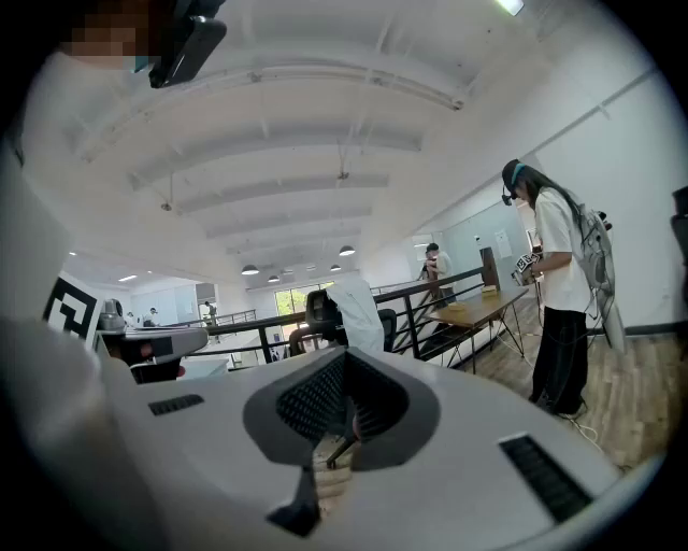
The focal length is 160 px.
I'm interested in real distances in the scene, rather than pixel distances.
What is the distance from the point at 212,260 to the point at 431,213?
23.307 ft

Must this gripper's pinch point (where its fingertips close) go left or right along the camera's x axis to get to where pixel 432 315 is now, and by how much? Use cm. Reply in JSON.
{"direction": "right", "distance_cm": 83.7}

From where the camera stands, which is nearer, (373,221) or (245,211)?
(245,211)

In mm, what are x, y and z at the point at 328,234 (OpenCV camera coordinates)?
(-666, -1362, 5918)

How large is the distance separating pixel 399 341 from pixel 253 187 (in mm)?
4792

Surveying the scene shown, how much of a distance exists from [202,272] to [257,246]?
2.209 m

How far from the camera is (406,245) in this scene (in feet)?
15.163

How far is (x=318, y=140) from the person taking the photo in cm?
233.0

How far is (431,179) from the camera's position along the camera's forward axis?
8.931 feet

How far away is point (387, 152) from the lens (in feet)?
8.900

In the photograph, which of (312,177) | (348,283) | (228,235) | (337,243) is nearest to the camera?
(348,283)

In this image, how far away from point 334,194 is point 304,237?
7.286 feet

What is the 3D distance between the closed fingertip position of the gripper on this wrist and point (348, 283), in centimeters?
53.1

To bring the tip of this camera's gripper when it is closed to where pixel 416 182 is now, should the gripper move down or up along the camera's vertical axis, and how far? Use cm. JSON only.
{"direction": "up", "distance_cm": 198.3}

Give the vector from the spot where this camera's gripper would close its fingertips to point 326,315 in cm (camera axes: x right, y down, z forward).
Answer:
(-8.6, 15.5, 62.5)

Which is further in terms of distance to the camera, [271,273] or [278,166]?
[271,273]

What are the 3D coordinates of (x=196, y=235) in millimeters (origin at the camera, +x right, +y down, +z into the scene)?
(-4637, -1100, 3906)

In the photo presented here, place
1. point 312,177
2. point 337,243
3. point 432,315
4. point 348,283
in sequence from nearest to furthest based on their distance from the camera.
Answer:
point 348,283 → point 432,315 → point 312,177 → point 337,243

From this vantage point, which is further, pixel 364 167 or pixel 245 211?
pixel 245 211

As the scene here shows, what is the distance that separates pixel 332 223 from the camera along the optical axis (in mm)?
5502

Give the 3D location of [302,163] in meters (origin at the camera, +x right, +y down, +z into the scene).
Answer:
(-0.909, -2.239, 2.962)

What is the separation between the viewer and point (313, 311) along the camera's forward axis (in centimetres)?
73.9

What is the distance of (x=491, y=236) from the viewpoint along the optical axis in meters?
3.038

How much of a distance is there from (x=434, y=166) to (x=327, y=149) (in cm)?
202.5

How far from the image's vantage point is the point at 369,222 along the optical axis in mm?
5870

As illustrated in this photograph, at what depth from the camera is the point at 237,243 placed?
204.22 inches

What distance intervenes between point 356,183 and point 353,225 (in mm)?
2314
